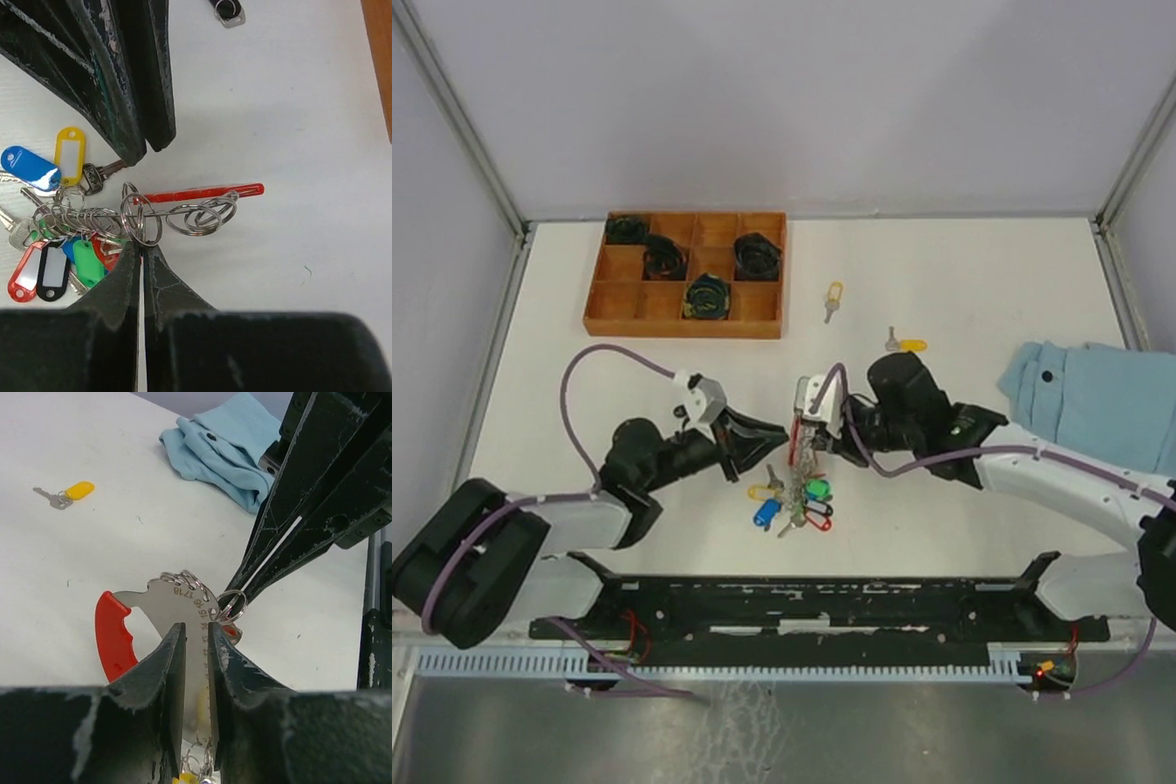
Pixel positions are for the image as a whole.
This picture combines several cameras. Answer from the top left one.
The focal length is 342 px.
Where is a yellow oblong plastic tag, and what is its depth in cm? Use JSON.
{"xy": [70, 155], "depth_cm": 26.5}
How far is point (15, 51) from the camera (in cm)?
12.8
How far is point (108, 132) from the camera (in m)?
0.126
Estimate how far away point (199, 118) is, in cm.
28.5
